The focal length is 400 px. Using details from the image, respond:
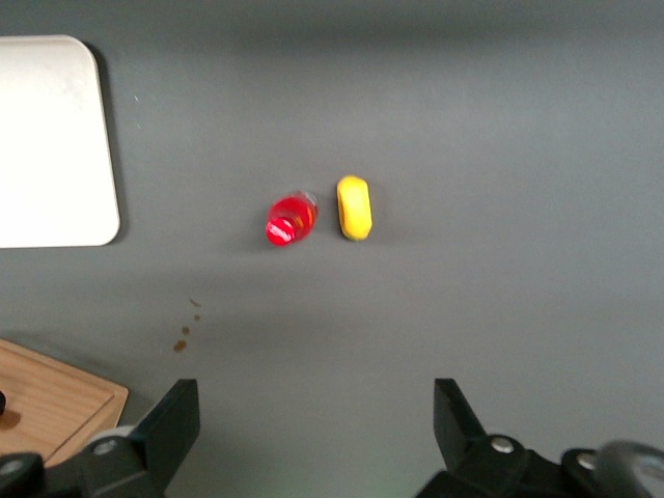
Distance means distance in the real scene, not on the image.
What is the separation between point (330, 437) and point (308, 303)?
224 mm

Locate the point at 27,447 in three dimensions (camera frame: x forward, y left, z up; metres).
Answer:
(0.458, 0.357, -0.229)

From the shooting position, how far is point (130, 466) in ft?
0.29

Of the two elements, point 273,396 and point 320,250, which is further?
point 273,396

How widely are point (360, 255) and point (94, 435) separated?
1.433ft

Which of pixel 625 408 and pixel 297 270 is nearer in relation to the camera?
pixel 297 270

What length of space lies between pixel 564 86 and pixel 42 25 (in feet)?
2.20

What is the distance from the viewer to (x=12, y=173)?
1.771 feet

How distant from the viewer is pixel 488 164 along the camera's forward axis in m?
0.54

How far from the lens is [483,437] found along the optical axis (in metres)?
0.10

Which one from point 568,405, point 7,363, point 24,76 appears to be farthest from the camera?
point 568,405

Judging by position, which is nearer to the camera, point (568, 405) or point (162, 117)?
point (162, 117)

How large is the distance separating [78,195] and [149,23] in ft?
0.81

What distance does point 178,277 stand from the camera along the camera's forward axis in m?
0.57

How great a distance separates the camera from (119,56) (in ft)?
1.67

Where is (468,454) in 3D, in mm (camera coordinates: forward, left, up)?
(93, -31, -48)

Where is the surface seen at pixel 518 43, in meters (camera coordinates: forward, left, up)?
(0.503, -0.230, 0.262)

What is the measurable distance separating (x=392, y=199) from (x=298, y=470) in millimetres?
455

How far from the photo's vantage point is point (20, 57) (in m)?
0.51

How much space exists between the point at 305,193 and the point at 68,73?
341 mm

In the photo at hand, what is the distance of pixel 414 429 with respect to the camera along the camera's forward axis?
2.040 feet

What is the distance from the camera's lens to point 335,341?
591mm

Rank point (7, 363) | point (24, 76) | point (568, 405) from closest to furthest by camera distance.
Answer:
point (24, 76) < point (7, 363) < point (568, 405)
